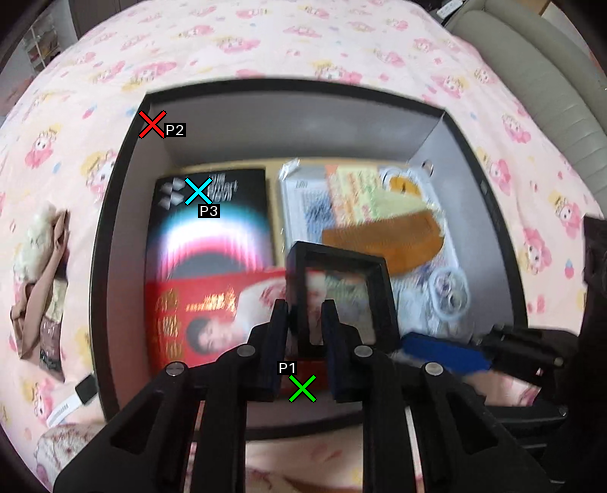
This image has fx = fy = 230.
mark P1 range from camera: 5.5 inches
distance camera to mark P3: 7.0 inches
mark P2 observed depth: 6.0 inches
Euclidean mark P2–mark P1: 9.6 inches
